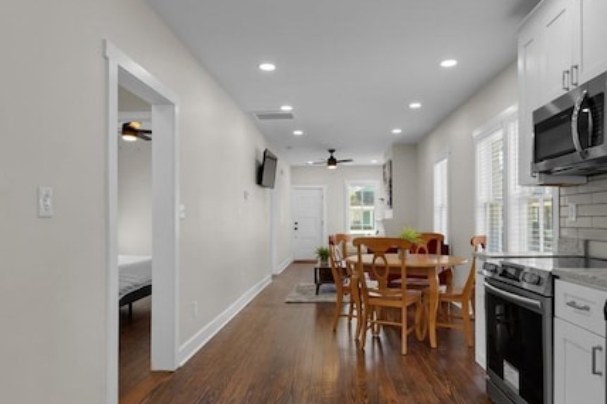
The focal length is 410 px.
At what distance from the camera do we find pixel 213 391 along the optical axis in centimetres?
274

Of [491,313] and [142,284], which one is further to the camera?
[142,284]

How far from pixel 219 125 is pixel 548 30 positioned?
10.4ft

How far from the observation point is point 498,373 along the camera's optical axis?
7.52ft

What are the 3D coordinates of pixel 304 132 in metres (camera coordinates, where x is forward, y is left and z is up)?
(6.71, -0.04, 1.12)

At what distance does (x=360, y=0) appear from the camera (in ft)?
8.74

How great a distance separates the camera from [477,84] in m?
4.23

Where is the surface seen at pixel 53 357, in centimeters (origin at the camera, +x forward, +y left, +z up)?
(188, 110, -70)

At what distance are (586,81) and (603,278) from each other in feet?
3.43

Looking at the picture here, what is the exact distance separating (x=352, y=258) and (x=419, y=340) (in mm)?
1004

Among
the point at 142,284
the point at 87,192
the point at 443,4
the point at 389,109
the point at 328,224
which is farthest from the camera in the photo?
the point at 328,224

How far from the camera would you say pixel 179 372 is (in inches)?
123

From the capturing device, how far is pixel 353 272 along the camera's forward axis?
387 centimetres

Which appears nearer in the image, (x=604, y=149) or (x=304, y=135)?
(x=604, y=149)

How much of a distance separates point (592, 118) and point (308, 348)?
2.78 metres

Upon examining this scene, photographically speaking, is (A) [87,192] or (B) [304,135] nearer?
(A) [87,192]

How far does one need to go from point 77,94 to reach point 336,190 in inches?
345

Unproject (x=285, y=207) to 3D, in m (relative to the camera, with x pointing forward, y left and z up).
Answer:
(9.74, 0.38, -0.15)

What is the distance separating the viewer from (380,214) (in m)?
10.4

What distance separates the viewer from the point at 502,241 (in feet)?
12.8

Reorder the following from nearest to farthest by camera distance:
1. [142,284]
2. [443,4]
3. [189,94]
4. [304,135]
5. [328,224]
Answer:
[443,4]
[189,94]
[142,284]
[304,135]
[328,224]

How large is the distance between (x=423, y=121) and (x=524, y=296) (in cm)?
427

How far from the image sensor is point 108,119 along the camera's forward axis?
2335 mm
